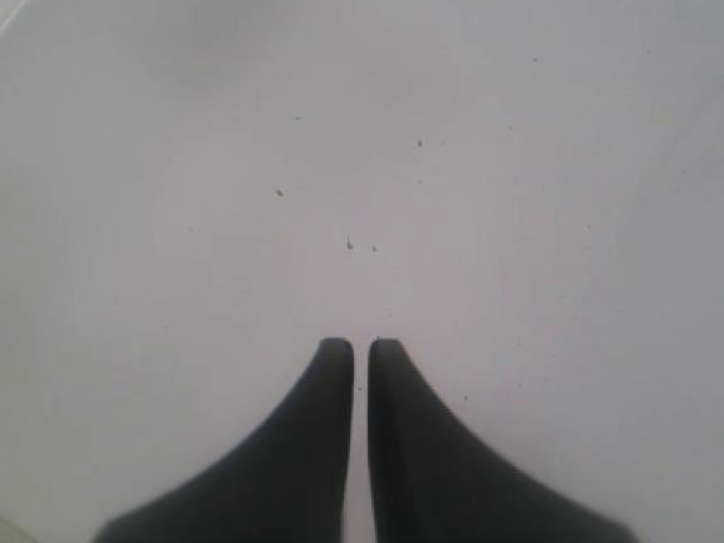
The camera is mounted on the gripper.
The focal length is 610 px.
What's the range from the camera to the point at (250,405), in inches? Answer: approximately 14.0 in
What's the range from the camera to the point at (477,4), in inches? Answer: approximately 14.1 in
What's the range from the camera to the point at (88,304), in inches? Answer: approximately 14.6 in
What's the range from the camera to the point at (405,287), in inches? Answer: approximately 13.6 in
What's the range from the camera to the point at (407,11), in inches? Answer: approximately 14.2 in
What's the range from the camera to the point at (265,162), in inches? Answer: approximately 14.3 in
